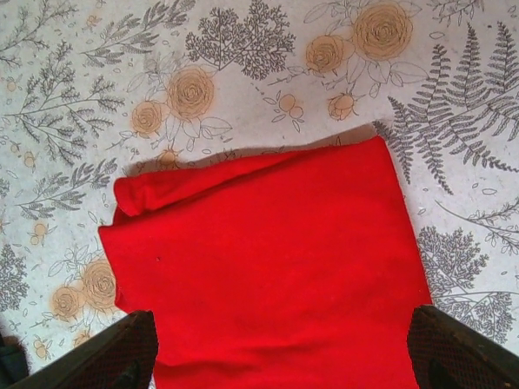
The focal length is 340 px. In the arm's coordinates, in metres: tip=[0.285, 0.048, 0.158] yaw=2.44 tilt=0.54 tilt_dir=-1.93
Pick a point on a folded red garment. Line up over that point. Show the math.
Folded red garment: at (275, 260)
Where the gripper would land: (321, 265)
Offset right in the image ≈ -0.032 m
Offset up in the image ≈ 0.003 m
Image right, in the arm's axes = (cos(yaw), sin(yaw)) = (cos(2.44), sin(2.44)) = (-0.764, 0.645)
Image up, in the arm's axes = (-sin(yaw), cos(yaw)) = (-0.645, -0.764)
Move = offset right × image right + offset up × image up = -0.032 × (-0.764, 0.645) + 0.003 × (-0.645, -0.764) = (0.023, -0.023) m
Goal = tip + move = (0.285, 0.048) + (0.023, -0.023) = (0.308, 0.025) m
Length of the move = √(0.023² + (-0.023)²) = 0.033 m
Lined up already (within 0.02 m)? 0.033 ≥ 0.02, so no
